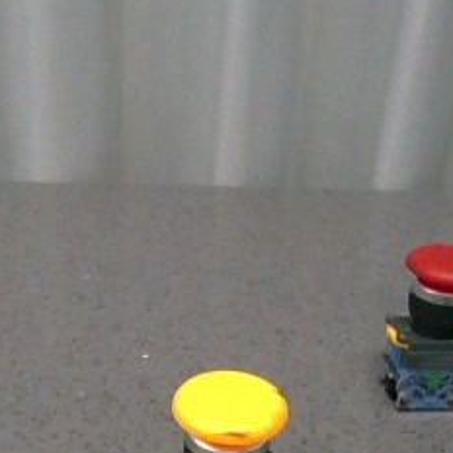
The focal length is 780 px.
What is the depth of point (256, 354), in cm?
43.4
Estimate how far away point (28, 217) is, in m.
0.62
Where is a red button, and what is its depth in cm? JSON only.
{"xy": [444, 266], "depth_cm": 35.5}
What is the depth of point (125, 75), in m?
0.65
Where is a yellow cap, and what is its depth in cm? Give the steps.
Pixel: (233, 411)
Opposite edges: (172, 411), (288, 411)
Size in the image = 288 - 172 = 116 px
Physical size ~ 3.8 cm
Depth = focal length * physical size / size in the image = 780 * 3.8 / 116 = 25.6 cm
